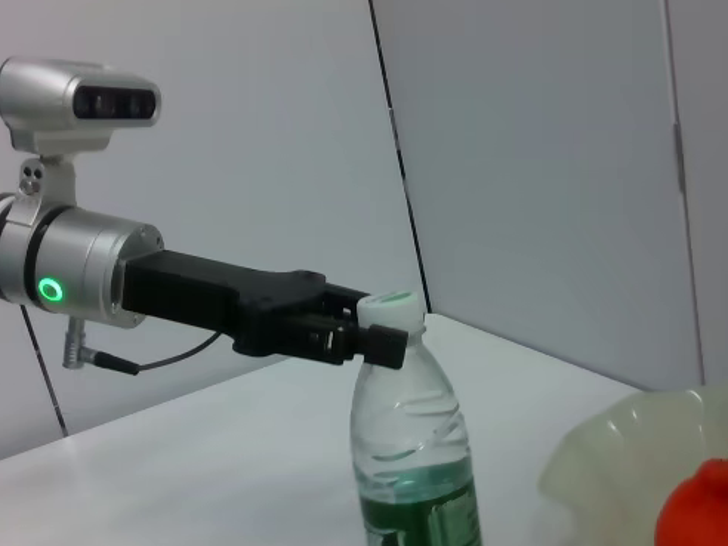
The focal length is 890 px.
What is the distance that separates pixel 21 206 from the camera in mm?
464

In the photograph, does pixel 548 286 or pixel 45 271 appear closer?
pixel 45 271

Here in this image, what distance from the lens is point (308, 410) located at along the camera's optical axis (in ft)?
2.649

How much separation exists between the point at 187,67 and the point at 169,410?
33.3cm

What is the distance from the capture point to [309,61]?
0.921m

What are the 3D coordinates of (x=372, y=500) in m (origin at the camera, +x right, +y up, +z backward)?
(0.004, -0.109, -0.425)

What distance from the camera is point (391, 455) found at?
16.40 inches

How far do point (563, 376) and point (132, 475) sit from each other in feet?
1.224

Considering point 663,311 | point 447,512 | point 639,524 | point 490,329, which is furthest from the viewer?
point 490,329

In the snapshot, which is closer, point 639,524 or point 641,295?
point 639,524

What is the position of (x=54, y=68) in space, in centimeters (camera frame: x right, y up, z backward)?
(-15.2, 10.0, -45.0)

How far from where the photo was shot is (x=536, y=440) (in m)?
0.666

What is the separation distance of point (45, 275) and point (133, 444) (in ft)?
1.293

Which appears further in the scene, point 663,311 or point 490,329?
point 490,329

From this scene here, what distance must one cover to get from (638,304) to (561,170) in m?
0.124

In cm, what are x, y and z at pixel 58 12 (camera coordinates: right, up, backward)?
(-27.5, 23.4, -82.7)

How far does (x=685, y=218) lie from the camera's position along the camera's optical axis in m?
0.615

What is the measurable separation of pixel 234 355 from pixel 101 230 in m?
0.489

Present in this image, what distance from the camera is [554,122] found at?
715 millimetres

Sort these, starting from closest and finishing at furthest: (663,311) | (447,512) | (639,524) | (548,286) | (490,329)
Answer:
1. (447,512)
2. (639,524)
3. (663,311)
4. (548,286)
5. (490,329)

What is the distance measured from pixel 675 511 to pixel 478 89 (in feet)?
1.485

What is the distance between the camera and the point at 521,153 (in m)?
0.767

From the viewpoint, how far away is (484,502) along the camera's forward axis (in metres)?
0.597
